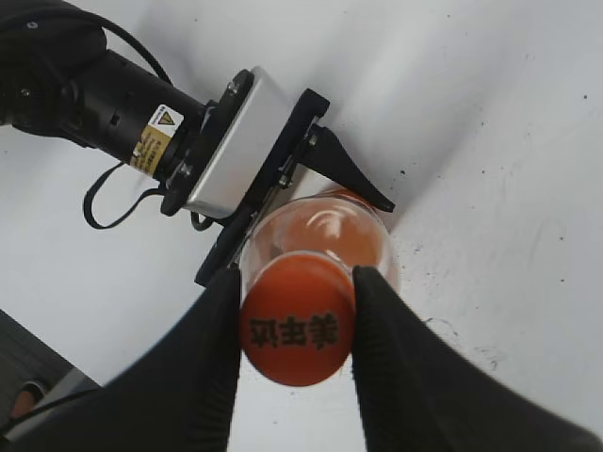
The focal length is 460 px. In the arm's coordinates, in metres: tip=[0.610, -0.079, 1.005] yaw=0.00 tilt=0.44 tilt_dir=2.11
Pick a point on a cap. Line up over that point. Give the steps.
Cap: at (297, 318)
Where the gripper would land: (299, 305)
Gap right in the picture ≈ 0.004 m
Gap up in the picture ≈ 0.002 m
Picture right, in the arm's axes = (cos(yaw), sin(yaw)) = (cos(0.00), sin(0.00)) = (1.000, 0.000)
Picture up, in the arm's axes = (-sin(yaw), cos(yaw)) = (0.000, 1.000)
Move = gap right * picture right + gap up * picture up = 0.004 * (1.000, 0.000) + 0.002 * (0.000, 1.000) = (0.004, 0.002) m
Target = tip + move = (0.610, -0.079) + (0.004, 0.002) = (0.614, -0.077) m
Distance to move = sqrt(0.004^2 + 0.002^2) = 0.004 m
Lined up already (within 0.02 m)? 0.004 < 0.02, so yes
